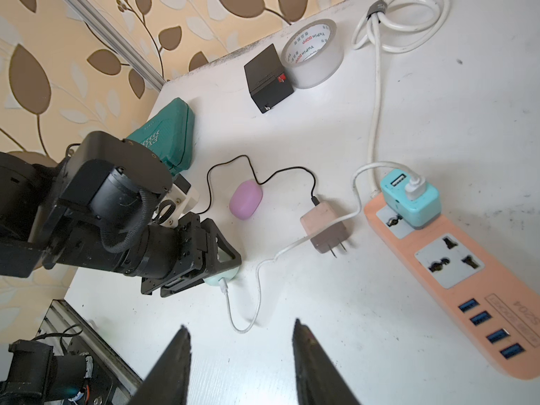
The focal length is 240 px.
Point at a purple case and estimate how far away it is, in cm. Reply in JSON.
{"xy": [245, 199], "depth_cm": 37.0}
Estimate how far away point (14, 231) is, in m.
0.18
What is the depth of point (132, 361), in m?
0.40
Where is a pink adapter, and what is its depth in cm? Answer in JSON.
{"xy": [318, 217], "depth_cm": 28.4}
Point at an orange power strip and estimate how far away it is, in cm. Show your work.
Pixel: (513, 289)
Opposite edges: (445, 310), (492, 255)
Apparent size = √((492 - 445)² + (310 - 255)²) = 72 px
Real size ≈ 5.4 cm
Distance = focal length · real size / apparent size = 240 · 5.4 / 72 = 18.0 cm
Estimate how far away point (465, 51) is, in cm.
28.7
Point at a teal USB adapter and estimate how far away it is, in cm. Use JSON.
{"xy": [410, 199], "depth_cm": 19.1}
